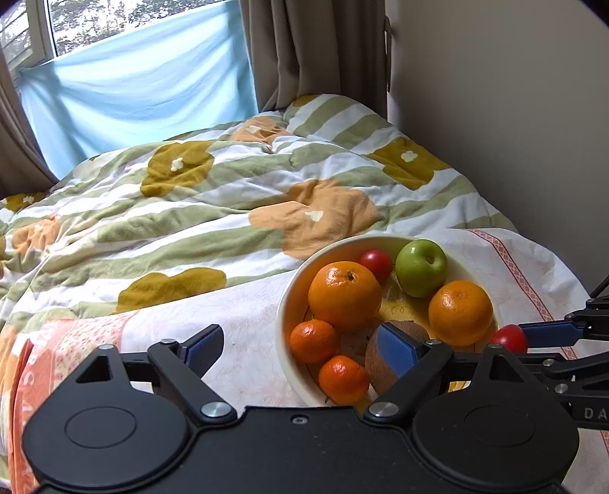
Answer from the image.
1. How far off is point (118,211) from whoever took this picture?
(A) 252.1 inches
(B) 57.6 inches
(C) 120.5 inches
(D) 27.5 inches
(D) 27.5 inches
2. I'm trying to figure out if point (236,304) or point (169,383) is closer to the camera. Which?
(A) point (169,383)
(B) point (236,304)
(A) point (169,383)
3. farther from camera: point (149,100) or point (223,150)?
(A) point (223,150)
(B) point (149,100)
(B) point (149,100)
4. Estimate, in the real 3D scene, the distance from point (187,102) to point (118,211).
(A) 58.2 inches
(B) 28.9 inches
(B) 28.9 inches
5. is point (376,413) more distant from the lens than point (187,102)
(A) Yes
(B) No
(B) No
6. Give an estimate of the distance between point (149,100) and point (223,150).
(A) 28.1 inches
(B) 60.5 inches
(A) 28.1 inches
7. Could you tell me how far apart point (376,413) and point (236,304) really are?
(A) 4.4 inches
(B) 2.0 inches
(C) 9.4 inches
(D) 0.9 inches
(C) 9.4 inches
